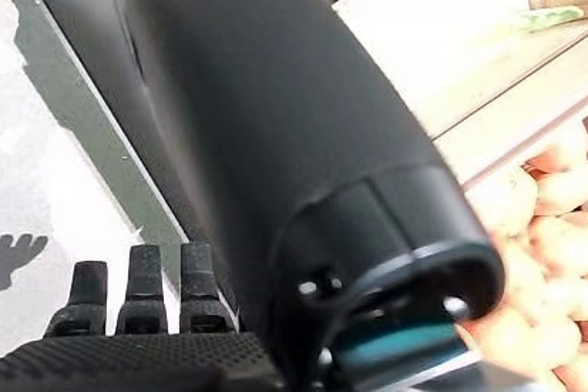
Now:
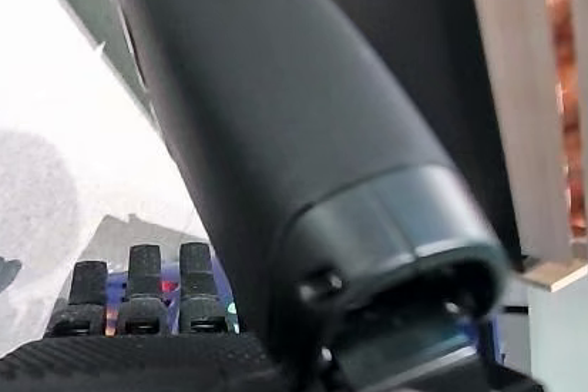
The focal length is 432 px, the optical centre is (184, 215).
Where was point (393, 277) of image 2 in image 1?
on the gripper
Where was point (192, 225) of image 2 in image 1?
hidden
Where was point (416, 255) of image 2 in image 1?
on the gripper
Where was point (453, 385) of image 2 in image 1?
on the gripper
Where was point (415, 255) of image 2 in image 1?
on the gripper
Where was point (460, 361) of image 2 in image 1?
on the gripper
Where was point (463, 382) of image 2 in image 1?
on the gripper
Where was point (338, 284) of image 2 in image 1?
on the gripper
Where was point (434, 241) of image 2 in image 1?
on the gripper
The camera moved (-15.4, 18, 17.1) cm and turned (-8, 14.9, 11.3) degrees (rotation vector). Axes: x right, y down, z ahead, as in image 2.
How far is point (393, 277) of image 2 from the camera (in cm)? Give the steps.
Match in image 1: it moves with the camera, so can't triangulate
Depth by eye ≈ 5.0 cm
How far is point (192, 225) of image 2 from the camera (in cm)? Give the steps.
Match in image 1: hidden, so can't triangulate
Depth by eye ≈ 61.8 cm
